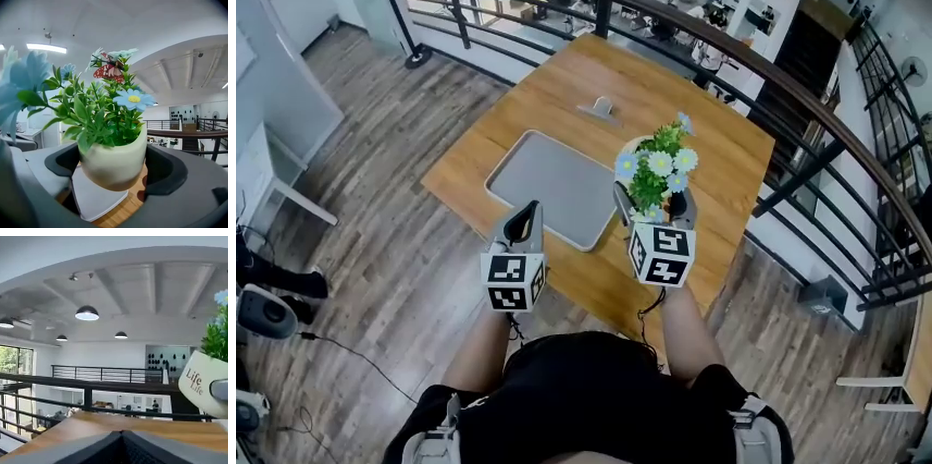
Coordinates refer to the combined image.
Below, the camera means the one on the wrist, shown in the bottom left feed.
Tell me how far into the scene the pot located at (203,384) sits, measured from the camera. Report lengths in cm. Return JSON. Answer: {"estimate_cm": 18.7}
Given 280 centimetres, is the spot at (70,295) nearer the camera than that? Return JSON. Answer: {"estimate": false}
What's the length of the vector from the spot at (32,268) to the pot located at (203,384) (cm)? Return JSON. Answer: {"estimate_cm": 205.6}
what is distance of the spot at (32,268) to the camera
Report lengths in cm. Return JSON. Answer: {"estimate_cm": 157.6}
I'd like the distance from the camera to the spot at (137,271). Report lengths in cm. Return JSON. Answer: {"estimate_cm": 410.4}
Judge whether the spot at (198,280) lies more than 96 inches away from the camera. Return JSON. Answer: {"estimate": true}
